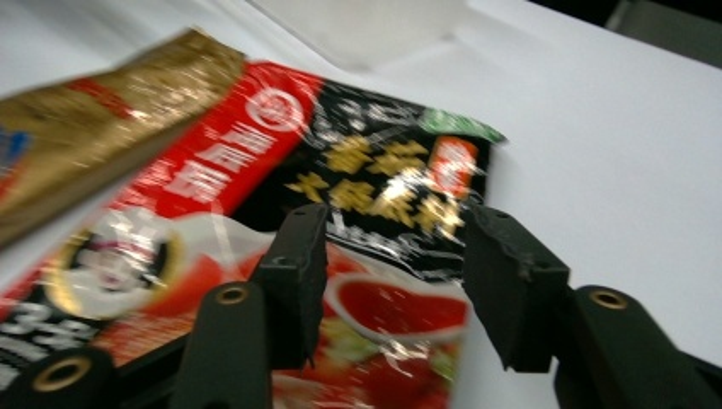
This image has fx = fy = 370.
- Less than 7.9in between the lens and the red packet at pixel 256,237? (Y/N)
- Y
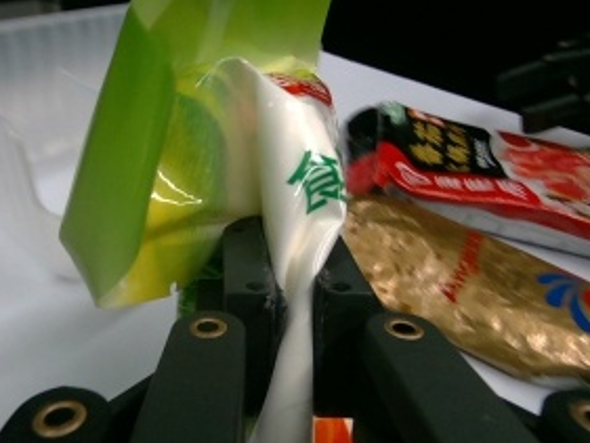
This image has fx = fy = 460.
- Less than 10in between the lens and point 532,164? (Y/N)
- N
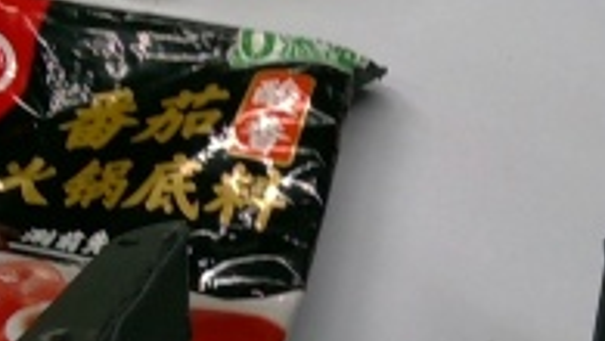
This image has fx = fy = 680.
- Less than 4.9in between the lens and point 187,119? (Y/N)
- N
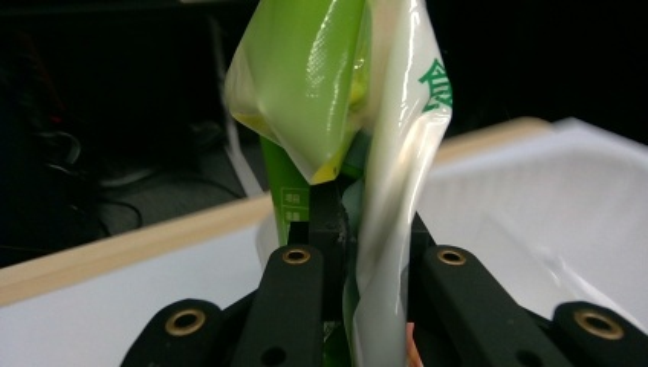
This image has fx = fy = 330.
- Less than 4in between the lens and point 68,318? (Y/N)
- N
